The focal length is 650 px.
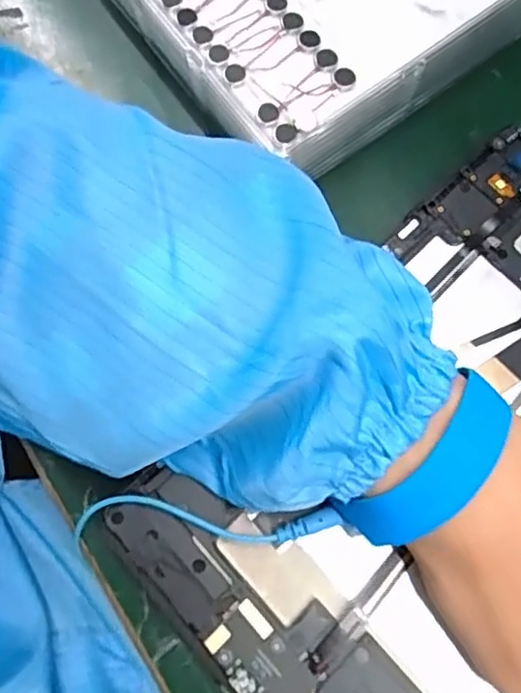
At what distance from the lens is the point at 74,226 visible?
20.3 centimetres

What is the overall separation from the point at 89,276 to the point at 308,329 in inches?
2.89

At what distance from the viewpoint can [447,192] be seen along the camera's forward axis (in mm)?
275

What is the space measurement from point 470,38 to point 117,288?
18.9 cm

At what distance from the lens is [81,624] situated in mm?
407

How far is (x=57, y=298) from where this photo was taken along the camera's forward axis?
20.9 cm

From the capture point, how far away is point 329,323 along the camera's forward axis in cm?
18.2

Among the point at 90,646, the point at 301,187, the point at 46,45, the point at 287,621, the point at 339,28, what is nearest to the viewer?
the point at 301,187

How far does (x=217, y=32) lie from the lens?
264 mm

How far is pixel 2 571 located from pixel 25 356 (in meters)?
0.23

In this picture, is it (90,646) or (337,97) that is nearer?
(337,97)

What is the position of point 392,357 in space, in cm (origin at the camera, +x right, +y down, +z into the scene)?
(3.8, 0.2, 19.0)

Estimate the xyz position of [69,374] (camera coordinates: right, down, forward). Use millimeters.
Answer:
(-63, 9, 213)

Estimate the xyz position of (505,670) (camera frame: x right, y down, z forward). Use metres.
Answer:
(0.076, 0.099, 0.220)

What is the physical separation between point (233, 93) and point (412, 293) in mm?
112

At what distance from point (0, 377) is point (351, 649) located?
15.0 cm

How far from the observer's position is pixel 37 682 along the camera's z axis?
35.1 centimetres

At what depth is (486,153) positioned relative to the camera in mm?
278

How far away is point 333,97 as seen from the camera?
26.1 cm

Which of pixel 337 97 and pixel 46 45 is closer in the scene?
pixel 337 97

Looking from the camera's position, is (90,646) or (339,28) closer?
(339,28)

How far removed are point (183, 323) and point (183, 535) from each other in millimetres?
83

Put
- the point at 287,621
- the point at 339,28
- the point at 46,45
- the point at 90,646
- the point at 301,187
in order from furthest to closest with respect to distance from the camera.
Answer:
the point at 90,646
the point at 46,45
the point at 339,28
the point at 287,621
the point at 301,187
